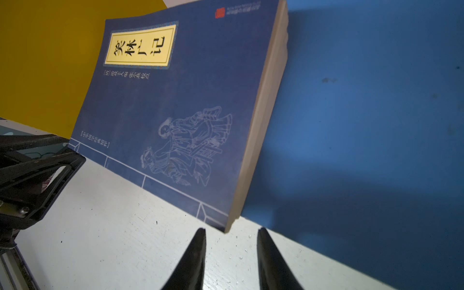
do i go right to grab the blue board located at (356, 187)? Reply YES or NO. YES.
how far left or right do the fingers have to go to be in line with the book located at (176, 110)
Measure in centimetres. 3.6 cm left.
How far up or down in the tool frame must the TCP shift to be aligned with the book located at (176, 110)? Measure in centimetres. 5.6 cm up.
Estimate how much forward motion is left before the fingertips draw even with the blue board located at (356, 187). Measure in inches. 0.4 in.
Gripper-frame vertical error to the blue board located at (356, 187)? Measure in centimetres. 2.4 cm up.
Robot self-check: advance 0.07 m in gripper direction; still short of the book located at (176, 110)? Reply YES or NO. NO.
